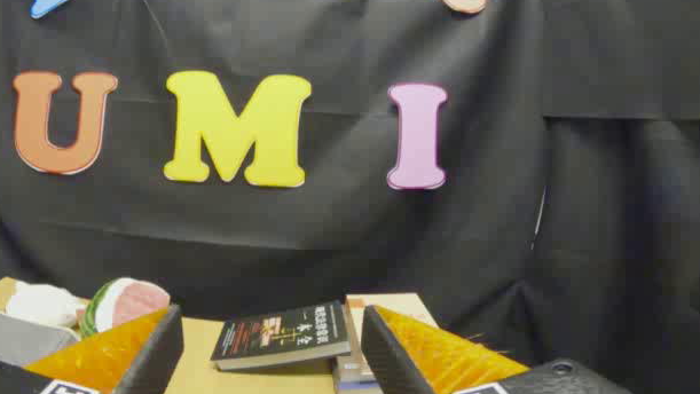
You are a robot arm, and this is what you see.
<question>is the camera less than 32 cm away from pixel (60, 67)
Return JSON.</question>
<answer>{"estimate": false}</answer>
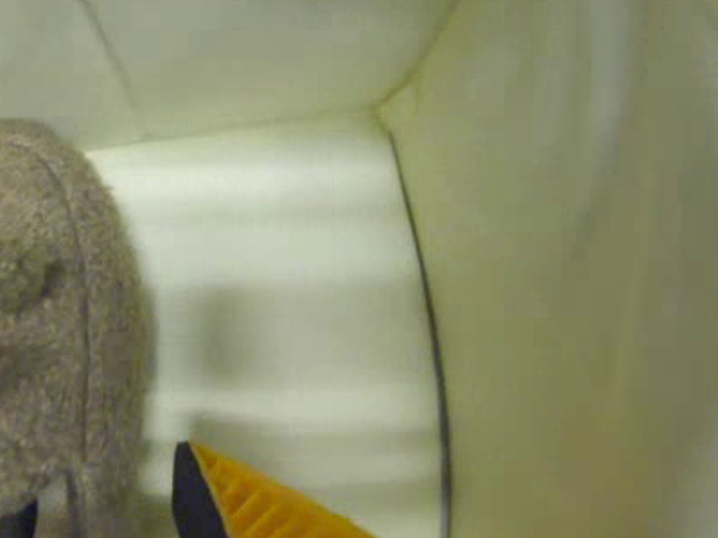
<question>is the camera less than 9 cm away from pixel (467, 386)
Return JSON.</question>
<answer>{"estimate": false}</answer>
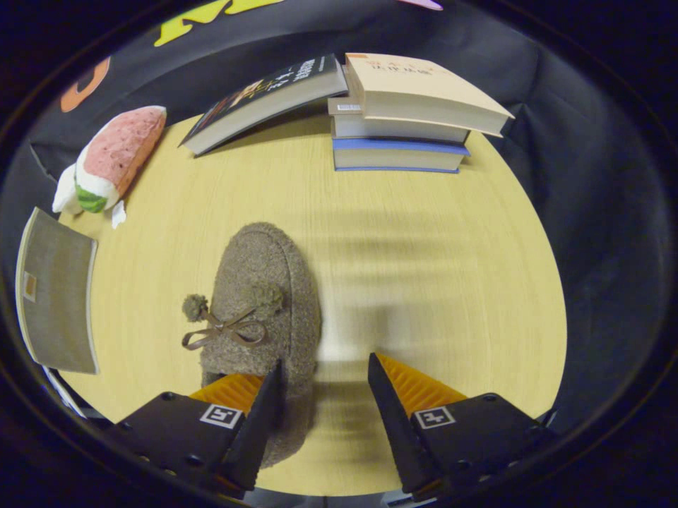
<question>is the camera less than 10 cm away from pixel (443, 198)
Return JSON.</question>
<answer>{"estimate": false}</answer>
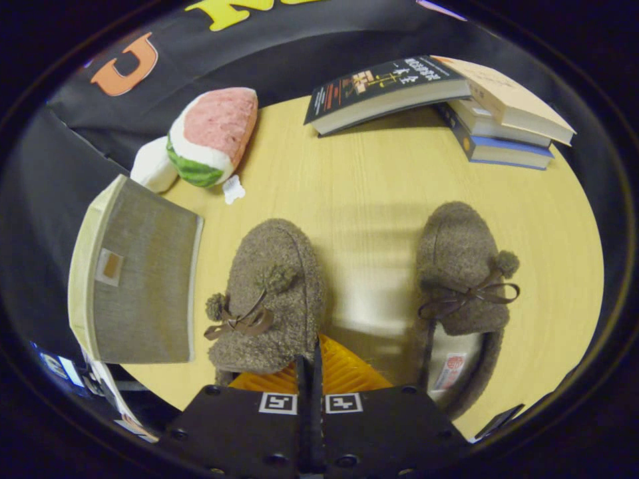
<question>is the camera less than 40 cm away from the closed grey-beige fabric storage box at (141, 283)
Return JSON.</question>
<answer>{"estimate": true}</answer>
